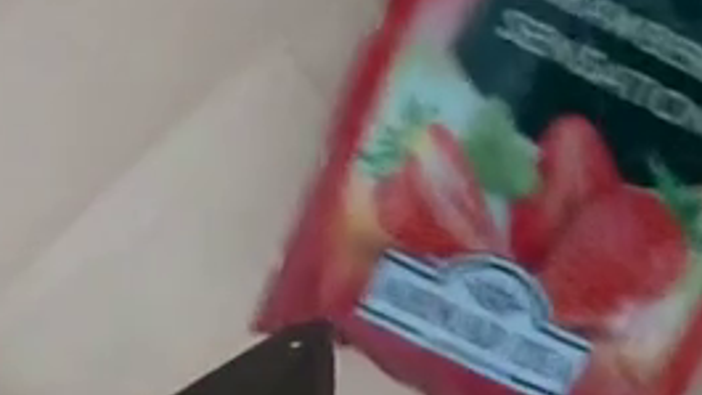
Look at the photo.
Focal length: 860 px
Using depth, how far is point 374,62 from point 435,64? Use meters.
0.008 m
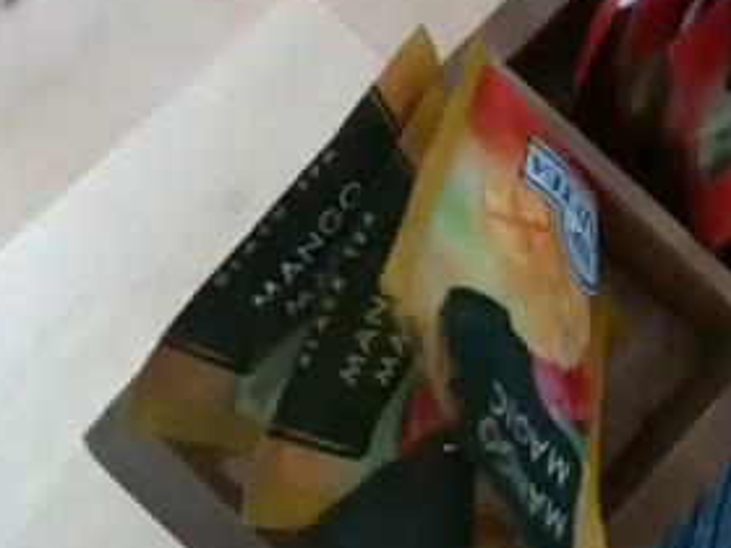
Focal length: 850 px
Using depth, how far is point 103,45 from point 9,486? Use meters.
0.094 m
